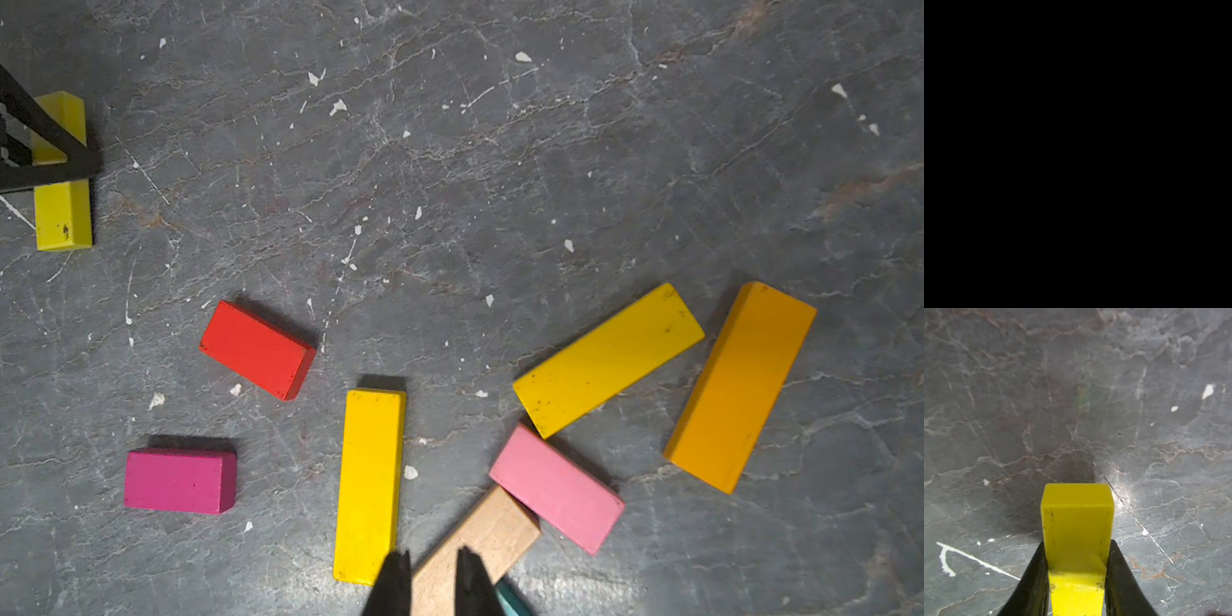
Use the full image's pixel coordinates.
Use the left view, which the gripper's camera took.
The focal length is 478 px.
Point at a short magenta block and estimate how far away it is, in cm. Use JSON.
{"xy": [179, 481], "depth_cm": 26.4}
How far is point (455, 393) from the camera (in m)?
0.262
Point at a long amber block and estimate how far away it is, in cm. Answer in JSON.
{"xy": [739, 388], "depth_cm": 22.6}
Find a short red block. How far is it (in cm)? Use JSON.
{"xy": [257, 350], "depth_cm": 26.4}
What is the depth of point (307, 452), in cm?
27.0
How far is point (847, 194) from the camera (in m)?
0.241
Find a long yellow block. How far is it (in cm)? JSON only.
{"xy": [369, 484], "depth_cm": 25.0}
